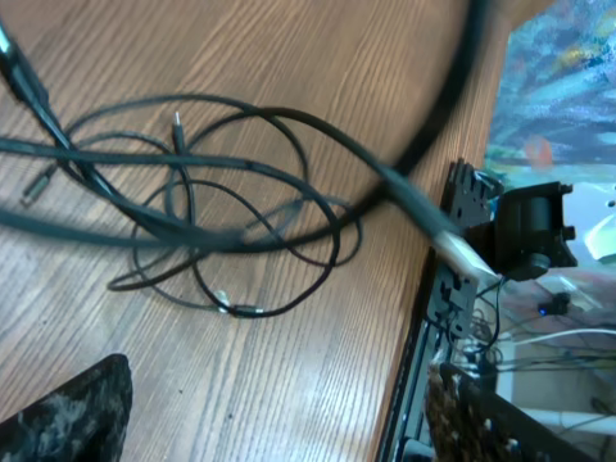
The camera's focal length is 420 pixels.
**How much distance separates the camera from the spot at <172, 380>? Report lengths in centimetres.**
36.0 centimetres

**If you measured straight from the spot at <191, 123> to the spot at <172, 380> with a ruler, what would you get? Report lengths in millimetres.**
255 millimetres

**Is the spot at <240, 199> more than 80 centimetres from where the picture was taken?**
no

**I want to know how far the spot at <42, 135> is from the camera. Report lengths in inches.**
14.0 inches

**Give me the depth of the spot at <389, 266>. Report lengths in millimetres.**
516 millimetres

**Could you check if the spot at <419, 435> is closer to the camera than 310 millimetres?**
no

